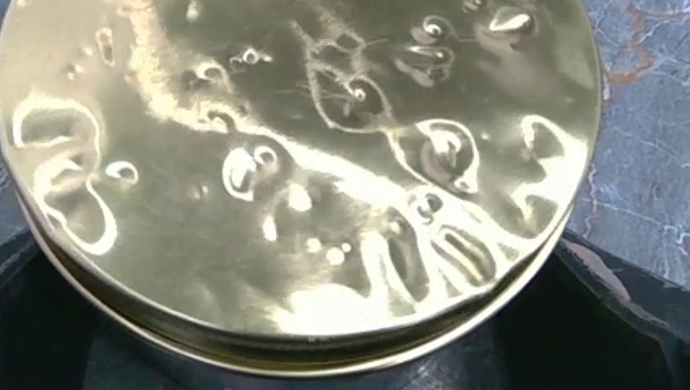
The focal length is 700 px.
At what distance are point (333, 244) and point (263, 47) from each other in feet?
0.093

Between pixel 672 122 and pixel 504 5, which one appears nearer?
pixel 504 5

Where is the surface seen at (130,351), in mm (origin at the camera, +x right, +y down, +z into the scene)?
(-34, 25, 113)

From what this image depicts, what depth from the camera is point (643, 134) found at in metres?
0.167

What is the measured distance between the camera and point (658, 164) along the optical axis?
16.4 centimetres

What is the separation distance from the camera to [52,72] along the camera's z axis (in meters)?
0.088

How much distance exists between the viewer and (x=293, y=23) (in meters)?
0.092

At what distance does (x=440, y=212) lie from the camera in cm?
8.3

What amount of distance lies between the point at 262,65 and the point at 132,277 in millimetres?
31

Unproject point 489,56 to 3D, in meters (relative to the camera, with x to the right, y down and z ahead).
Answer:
(0.019, -0.018, 0.092)

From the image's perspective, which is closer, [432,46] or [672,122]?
[432,46]

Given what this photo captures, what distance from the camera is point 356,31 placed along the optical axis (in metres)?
0.092

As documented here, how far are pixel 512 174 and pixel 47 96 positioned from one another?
0.192ft

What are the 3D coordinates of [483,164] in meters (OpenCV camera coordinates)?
(0.017, -0.004, 0.086)

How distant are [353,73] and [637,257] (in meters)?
0.094

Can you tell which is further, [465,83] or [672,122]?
[672,122]

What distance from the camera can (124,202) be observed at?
8.1cm

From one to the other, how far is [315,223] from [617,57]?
12.4 centimetres

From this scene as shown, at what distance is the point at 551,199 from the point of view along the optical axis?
0.280 feet

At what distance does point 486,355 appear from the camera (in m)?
0.105

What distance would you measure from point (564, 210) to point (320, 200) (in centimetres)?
2.9
